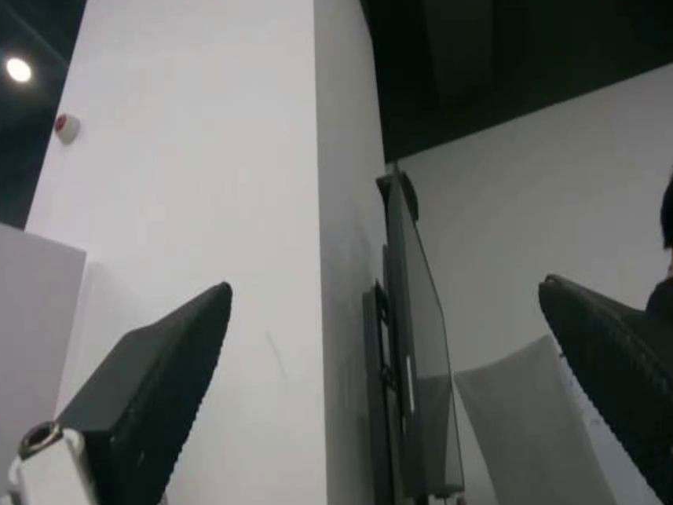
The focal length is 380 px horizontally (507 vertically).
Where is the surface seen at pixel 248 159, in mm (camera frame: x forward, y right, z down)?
(1060, -242, -192)

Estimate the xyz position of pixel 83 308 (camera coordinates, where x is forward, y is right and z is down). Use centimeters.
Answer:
(117.3, -76.2, 12.6)

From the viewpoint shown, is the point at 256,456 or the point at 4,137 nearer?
the point at 256,456

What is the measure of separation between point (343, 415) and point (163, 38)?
1204mm

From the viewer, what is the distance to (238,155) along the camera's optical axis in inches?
42.51

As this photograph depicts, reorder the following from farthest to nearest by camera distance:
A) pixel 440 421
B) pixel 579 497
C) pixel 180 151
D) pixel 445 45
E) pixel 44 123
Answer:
pixel 44 123 → pixel 445 45 → pixel 579 497 → pixel 180 151 → pixel 440 421

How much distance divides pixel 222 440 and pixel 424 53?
2296 mm

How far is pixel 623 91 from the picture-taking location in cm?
260.3

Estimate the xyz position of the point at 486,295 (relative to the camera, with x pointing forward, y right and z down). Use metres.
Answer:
(2.582, 1.040, 0.224)

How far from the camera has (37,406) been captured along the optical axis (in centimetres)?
106.6

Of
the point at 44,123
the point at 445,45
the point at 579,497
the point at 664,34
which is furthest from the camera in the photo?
the point at 44,123

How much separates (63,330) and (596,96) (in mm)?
3280

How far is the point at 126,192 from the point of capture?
1.24 m

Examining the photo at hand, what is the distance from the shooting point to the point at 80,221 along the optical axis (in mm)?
1303

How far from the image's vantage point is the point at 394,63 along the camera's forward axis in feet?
8.49

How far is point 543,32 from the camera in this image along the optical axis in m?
2.42

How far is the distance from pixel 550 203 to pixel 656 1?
110.8cm

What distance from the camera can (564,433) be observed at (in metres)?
1.40

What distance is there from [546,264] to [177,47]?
2.35 m

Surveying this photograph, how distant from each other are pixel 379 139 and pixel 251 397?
1.29m

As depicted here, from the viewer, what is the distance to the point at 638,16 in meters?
2.33

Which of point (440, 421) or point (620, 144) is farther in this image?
point (620, 144)

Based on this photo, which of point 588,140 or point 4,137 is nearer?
point 588,140
